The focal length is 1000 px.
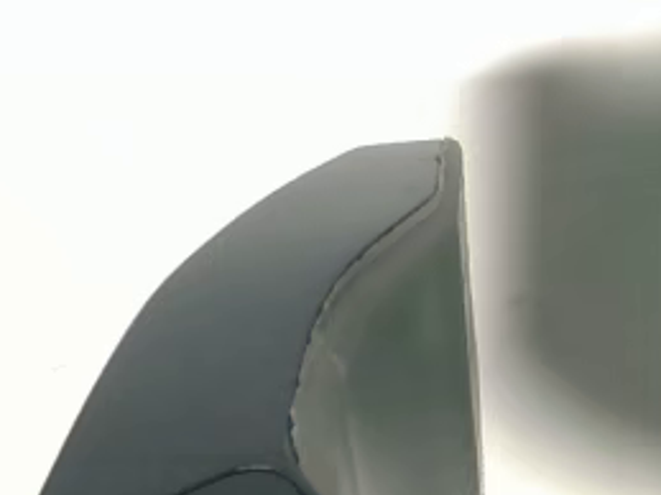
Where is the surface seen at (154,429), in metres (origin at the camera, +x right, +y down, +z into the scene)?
(-0.014, 0.015, 0.082)

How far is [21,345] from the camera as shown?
0.239 meters

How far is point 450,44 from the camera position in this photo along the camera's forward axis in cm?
16.6

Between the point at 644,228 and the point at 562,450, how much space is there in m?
0.054

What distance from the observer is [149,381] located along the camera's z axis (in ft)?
0.284

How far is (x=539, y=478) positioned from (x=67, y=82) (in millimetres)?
123

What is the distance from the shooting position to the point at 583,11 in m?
0.155

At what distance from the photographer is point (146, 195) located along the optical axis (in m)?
0.204

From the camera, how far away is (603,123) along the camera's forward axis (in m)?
0.163

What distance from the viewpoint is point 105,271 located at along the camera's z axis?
21.8 cm

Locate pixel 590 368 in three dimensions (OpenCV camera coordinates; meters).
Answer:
(0.050, 0.023, 0.187)

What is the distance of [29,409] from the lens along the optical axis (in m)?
0.249

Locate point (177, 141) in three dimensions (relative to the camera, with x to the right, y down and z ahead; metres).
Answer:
(-0.029, -0.020, 0.195)

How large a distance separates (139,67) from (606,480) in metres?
0.122

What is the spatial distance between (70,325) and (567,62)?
0.420ft

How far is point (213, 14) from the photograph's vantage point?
0.179m
